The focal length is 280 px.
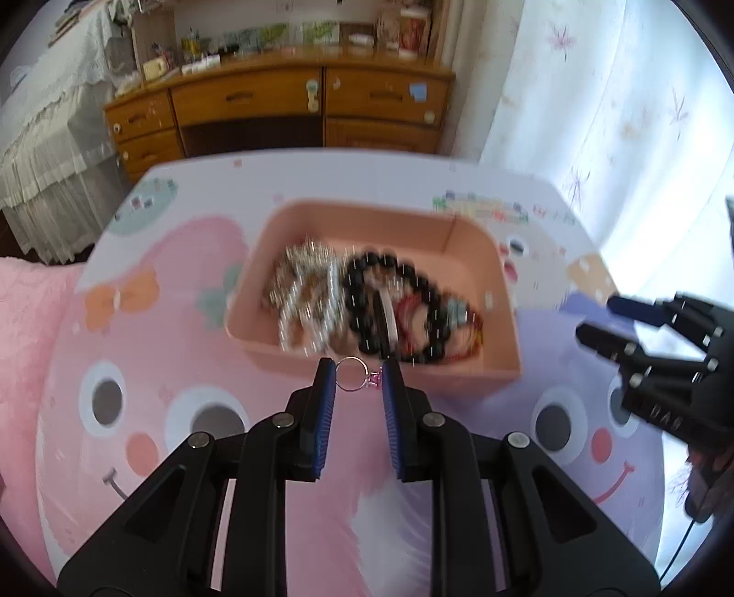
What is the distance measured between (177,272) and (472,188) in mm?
354

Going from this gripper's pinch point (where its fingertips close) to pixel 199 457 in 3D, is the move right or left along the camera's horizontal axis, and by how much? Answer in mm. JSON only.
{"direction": "left", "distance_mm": 40}

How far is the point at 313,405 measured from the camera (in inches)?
3.18

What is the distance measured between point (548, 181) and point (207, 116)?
915 millimetres

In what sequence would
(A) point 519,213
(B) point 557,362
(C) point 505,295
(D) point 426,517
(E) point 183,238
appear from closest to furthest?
1. (D) point 426,517
2. (C) point 505,295
3. (B) point 557,362
4. (E) point 183,238
5. (A) point 519,213

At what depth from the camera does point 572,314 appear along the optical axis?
227 millimetres

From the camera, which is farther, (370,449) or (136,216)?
(136,216)

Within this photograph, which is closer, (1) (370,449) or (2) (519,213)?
(1) (370,449)

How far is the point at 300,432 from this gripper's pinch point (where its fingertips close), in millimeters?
62

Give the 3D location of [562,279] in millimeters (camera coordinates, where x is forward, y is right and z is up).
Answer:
(253, 221, 10)

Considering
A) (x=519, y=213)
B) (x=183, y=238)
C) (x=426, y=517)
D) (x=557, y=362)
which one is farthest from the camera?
(x=519, y=213)

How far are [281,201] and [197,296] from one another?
0.136 m

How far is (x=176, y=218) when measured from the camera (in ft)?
0.878

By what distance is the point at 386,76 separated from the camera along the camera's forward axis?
1.927 feet

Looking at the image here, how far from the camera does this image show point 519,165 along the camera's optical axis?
422mm

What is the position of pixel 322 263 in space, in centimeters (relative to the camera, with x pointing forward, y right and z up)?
(22.8, -3.1, 2.1)

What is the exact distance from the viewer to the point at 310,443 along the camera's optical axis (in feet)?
0.219

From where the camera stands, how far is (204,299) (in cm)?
21.2

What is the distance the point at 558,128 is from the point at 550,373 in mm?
411

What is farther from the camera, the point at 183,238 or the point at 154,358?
the point at 183,238

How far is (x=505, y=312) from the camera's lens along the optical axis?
172 mm

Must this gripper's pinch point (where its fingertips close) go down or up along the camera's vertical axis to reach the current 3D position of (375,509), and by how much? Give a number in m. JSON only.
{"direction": "down", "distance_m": 0.101}

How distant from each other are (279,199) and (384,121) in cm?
58.0

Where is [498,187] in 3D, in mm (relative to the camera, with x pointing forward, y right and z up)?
(341, 192, 140)

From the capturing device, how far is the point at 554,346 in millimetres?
206

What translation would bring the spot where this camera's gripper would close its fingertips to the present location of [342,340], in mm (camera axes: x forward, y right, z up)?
(43, -11, 3)

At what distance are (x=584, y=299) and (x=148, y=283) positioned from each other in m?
0.451
